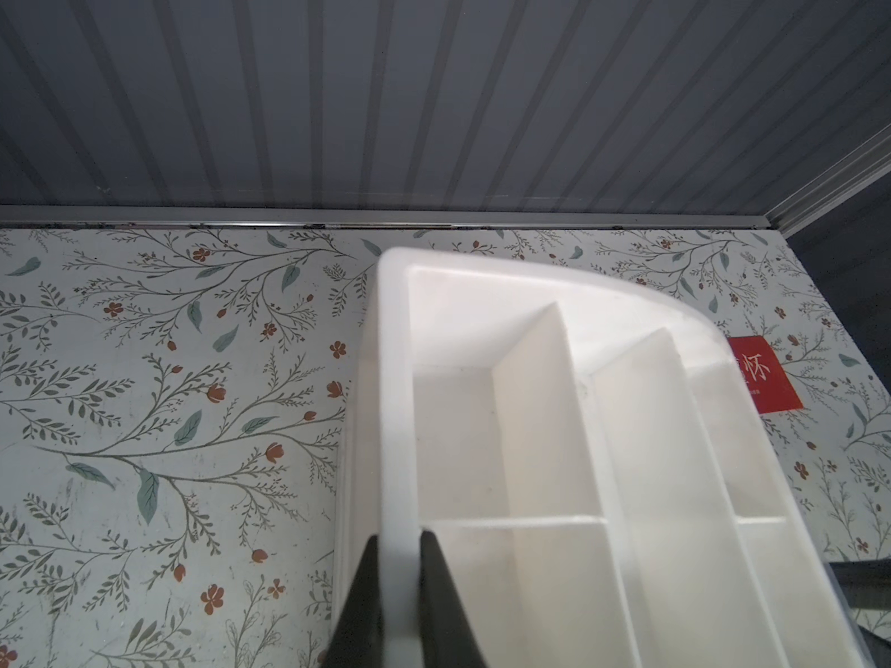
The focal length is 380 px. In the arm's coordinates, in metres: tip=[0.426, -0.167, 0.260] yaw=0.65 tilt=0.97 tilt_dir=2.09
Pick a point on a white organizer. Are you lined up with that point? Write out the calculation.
White organizer: pixel (613, 576)
Where the gripper would land if lowered straight down: (398, 547)
Error right in the image ≈ 0.076 m
Error up in the image ≈ -0.009 m
Image right, in the arm's axes = (cos(yaw), sin(yaw)) = (cos(0.65), sin(0.65)) = (0.796, 0.605)
Image up, in the arm's axes = (-sin(yaw), cos(yaw)) = (-0.605, 0.796)
Move = error right * image right + error up * image up = 0.076 * (0.796, 0.605) + (-0.009) * (-0.605, 0.796) = (0.066, 0.039) m
New position = tip + move = (0.426, -0.167) + (0.066, 0.039) = (0.492, -0.128) m
Length of the move = sqrt(0.066^2 + 0.039^2) = 0.077 m
Lined up (within 0.02 m)? 0.077 >= 0.02, so no
